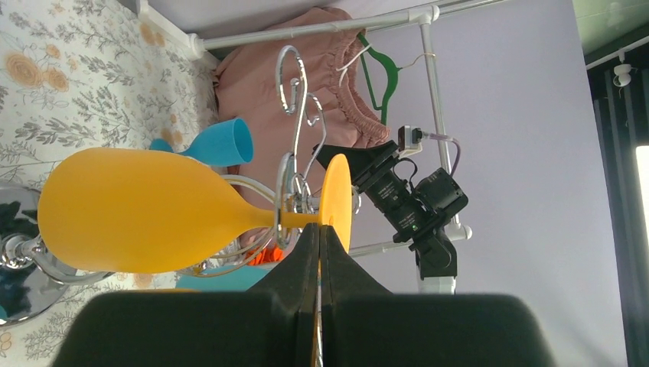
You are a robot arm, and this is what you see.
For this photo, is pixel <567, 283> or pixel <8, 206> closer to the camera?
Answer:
Going with pixel <8, 206>.
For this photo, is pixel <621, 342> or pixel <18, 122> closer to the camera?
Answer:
Going with pixel <18, 122>.
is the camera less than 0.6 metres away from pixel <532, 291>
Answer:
no
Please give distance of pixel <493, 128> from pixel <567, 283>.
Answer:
Straight line: 0.460 metres.
